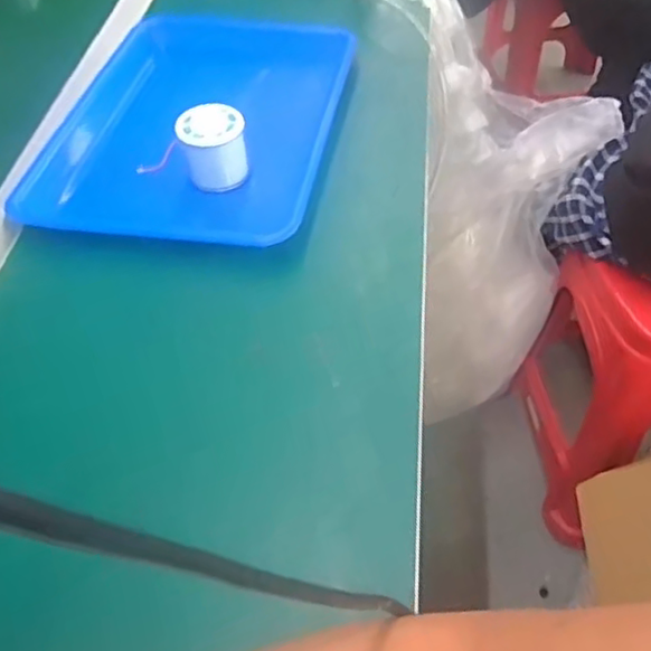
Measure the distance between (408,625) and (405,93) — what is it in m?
0.540

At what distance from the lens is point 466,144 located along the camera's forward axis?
2.654 ft

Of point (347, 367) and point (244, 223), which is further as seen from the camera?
point (244, 223)

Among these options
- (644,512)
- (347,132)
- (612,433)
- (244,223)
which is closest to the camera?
(244,223)

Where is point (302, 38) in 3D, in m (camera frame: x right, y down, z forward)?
(-0.023, -0.322, 0.762)

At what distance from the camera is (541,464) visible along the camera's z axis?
3.944 ft

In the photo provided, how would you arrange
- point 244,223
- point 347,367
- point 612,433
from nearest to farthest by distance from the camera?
point 347,367 → point 244,223 → point 612,433

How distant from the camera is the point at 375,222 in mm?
607

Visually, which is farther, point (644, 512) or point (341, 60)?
point (644, 512)

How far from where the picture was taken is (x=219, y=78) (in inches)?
29.54

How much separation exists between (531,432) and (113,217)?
850 millimetres

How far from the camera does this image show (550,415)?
3.607ft

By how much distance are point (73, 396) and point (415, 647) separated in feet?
0.889

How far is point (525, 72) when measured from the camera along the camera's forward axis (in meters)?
1.676

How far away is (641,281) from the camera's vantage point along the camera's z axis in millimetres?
857

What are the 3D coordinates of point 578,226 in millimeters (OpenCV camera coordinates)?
(339, -135, 890)

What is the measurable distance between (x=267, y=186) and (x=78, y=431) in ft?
0.939

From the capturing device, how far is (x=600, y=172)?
0.883 meters

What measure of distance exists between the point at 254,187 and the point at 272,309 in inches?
5.58

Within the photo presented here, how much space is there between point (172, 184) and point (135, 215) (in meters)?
0.051

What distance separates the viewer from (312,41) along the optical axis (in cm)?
75.9

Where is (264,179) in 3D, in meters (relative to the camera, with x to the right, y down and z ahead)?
(-0.054, -0.139, 0.653)

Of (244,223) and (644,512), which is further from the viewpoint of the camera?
(644,512)
